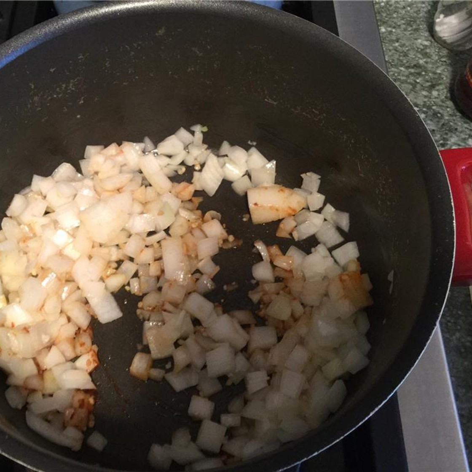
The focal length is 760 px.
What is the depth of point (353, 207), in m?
0.364
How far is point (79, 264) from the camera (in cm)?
36.6
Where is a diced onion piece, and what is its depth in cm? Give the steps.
Position in the image: (273, 203)
Edge pixels: (248, 205), (306, 200)
Size in pixels = √((306 − 248)² + (205 − 200)²) = 58 px
Real size ≈ 2.9 cm
Distance = focal length × real size / size in pixels = 760 × 2.9 / 58 = 38.0 cm
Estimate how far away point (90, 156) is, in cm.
38.8
